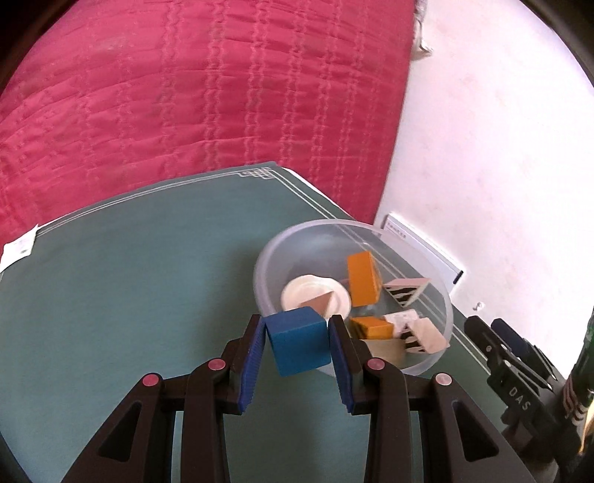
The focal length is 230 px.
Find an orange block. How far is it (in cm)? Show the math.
Pixel: (364, 275)
Edges: (361, 252), (368, 304)
Size in the image = sqrt((368 - 361)^2 + (304 - 252)^2) = 52 px
Physical size: about 5.8 cm
Depth = focal length * physical size / size in the image = 230 * 5.8 / 52 = 25.7 cm
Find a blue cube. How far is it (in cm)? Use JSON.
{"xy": [297, 333], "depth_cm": 10.8}
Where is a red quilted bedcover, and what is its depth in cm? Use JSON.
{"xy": [178, 89], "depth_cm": 32.8}
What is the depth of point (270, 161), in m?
0.554
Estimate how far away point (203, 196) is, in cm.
39.1
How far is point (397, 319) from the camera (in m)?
0.212
